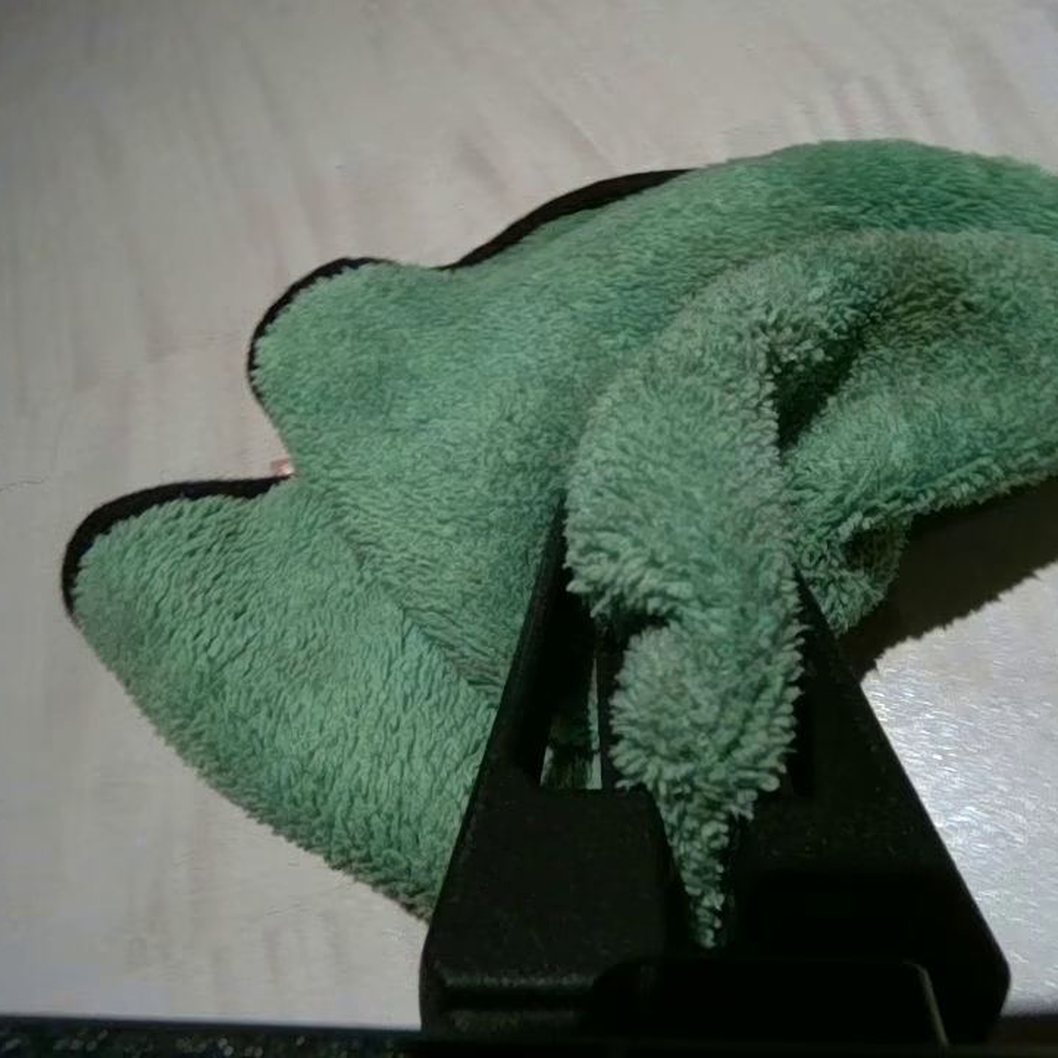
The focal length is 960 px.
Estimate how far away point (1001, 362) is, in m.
0.127
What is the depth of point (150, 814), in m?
0.176
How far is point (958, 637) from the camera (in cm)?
15.4
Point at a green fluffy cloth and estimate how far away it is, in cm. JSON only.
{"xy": [828, 340], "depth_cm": 12.0}
